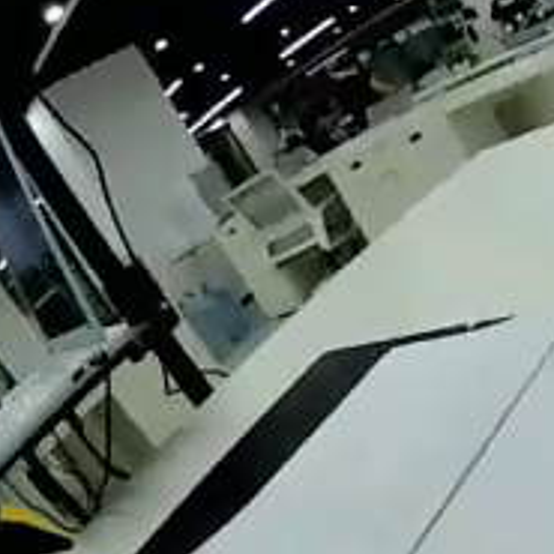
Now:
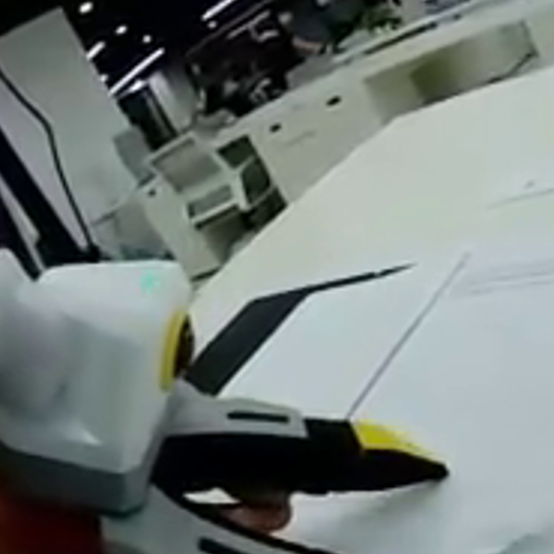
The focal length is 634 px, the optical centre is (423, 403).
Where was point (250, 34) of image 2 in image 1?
[328, 72]
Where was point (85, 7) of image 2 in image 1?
[160, 44]
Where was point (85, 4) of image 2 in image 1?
[160, 41]
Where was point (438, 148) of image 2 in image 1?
[532, 181]
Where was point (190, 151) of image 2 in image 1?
[269, 189]
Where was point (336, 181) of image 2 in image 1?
[419, 219]
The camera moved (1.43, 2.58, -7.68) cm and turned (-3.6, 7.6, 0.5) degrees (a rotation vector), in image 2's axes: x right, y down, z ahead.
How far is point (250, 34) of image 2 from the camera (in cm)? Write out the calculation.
Match in image 1: (328, 72)
Lens distortion: too large to triangulate
Depth by eye ≈ 462.1 cm
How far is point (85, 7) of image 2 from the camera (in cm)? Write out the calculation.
Match in image 1: (160, 44)
Lens distortion: too large to triangulate
Depth by eye ≈ 404.9 cm
